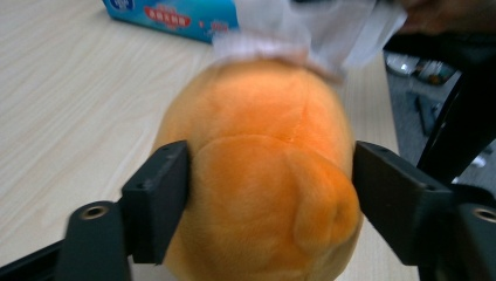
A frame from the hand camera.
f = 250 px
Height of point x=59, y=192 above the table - 0.000 m.
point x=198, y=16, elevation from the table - 0.034 m.
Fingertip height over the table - 0.086 m.
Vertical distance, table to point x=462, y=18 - 0.106 m.
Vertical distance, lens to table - 0.178 m.
